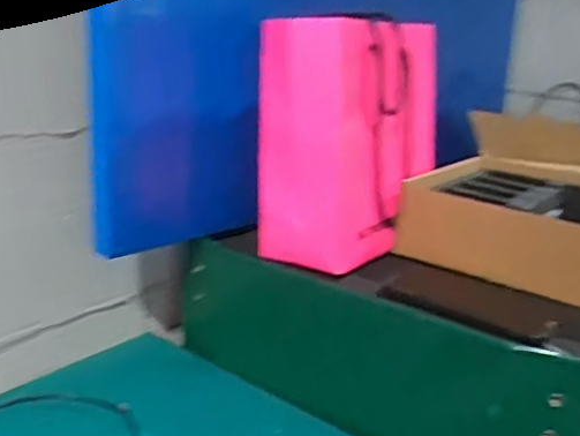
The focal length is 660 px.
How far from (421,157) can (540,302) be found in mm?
224

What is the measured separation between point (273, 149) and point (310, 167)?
0.048m

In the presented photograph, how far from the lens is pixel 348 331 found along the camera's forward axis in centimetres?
68.5

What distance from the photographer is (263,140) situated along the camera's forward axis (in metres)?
0.688

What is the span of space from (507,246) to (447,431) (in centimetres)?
21.4

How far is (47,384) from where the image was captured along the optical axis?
0.708 m

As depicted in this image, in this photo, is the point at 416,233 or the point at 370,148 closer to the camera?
the point at 370,148

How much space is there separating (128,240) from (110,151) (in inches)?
4.50

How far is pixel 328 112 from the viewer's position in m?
0.628

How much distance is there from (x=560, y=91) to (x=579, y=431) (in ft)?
3.067

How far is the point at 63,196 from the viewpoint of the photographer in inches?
25.99

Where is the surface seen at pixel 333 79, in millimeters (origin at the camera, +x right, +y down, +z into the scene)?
(41, -130, 617)

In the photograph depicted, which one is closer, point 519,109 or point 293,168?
point 293,168

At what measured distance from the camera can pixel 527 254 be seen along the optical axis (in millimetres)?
718

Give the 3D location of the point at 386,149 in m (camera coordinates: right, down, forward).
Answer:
(0.107, -0.076, 0.730)

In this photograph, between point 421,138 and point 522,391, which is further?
point 421,138

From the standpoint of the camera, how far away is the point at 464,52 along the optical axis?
125.2 cm

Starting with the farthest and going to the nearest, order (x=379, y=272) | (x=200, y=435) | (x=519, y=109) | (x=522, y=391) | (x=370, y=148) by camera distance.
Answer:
(x=519, y=109), (x=379, y=272), (x=370, y=148), (x=200, y=435), (x=522, y=391)

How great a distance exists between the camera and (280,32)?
644 millimetres

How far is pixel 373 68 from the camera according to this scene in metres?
0.681

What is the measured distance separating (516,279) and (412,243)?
132mm

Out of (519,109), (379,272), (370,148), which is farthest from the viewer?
(519,109)

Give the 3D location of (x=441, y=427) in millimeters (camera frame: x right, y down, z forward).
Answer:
(149, 206, 649)
